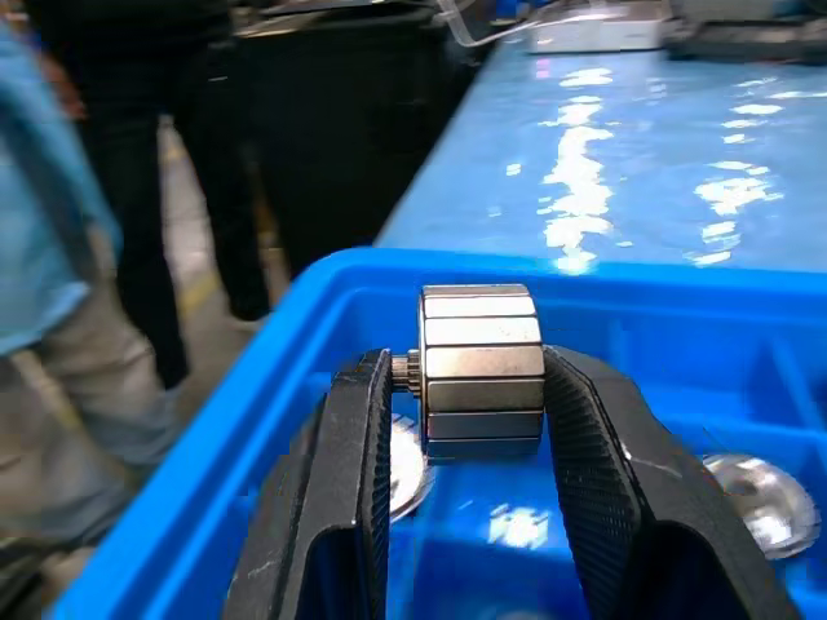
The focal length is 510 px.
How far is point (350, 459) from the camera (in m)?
0.068
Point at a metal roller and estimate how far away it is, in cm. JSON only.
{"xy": [474, 371], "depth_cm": 9.1}
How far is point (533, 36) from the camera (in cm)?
83.3
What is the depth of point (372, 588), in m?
0.063
